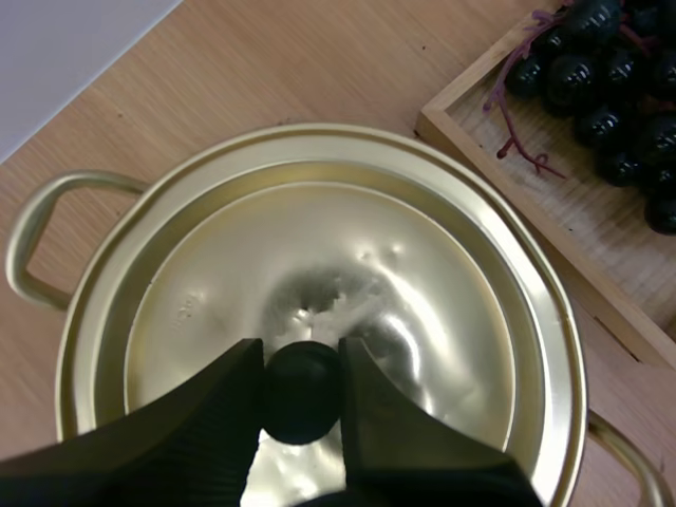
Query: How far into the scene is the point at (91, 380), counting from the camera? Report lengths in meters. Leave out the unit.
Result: 0.141
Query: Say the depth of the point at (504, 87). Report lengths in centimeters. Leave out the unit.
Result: 19.3
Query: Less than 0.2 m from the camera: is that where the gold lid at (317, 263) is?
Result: yep
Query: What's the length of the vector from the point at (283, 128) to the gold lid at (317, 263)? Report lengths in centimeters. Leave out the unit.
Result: 4.8
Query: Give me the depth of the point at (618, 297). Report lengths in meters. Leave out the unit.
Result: 0.180
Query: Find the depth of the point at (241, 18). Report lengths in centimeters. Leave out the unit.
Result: 22.9
